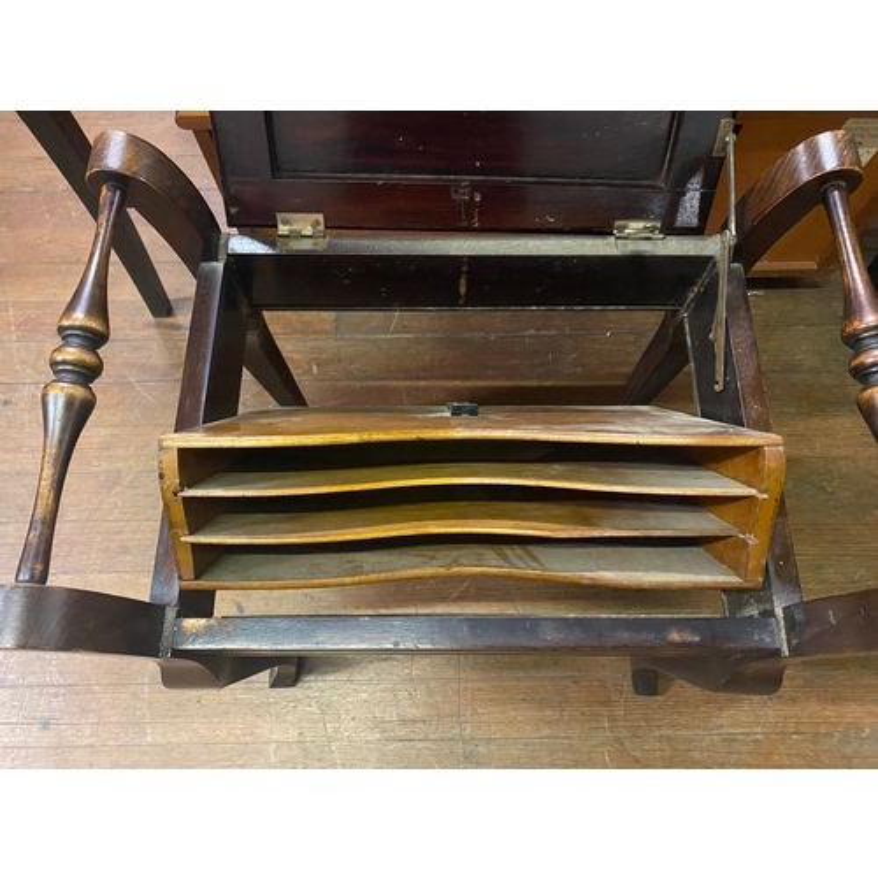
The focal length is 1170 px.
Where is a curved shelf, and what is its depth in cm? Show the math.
Location: (474, 476)
Edges: (179, 492), (754, 492)
Apparent size = 754 - 179 = 575 px
Physical size ≈ 43.5 cm
Distance from the camera = focal length × physical size / apparent size = 1170 × 43.5 / 575 = 88.5 cm
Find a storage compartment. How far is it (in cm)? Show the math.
Location: (471, 496)
Edges: (165, 496), (777, 496)
Apparent size = 777 - 165 = 612 px
Physical size ≈ 48.1 cm
Distance from the camera = focal length × physical size / apparent size = 1170 × 48.1 / 612 = 92.0 cm
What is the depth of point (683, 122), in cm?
101.3
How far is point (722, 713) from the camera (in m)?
1.34
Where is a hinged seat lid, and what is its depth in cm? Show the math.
Location: (471, 167)
Edges: (222, 167), (717, 171)
Apparent size = √((717 - 222)² + (171 - 167)²) = 495 px
Physical size ≈ 44.8 cm
Distance from the camera = focal length × physical size / apparent size = 1170 × 44.8 / 495 = 105.9 cm
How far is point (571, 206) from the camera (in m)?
1.09
